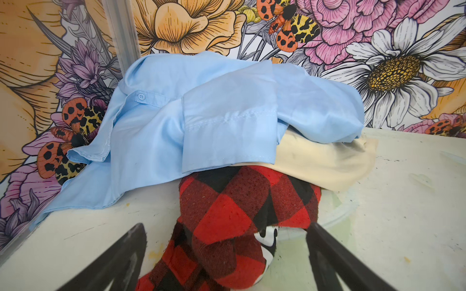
Work out how far left or right the light blue garment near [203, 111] is from the claw. left by 1.1 inches
Work out how far left or right the small red-and-black checked cloth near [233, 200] is from the claw. right by 0.3 inches
Is the gripper going to be short of the light blue garment even after moving 3 inches in the direction it points? Reply YES or NO. YES
If I'm looking through this camera, how far away is the small red-and-black checked cloth? 5.8 inches
In the end effector's frame, where vertically is the light blue garment compared with the gripper's line of pointing? up by 1.2 inches
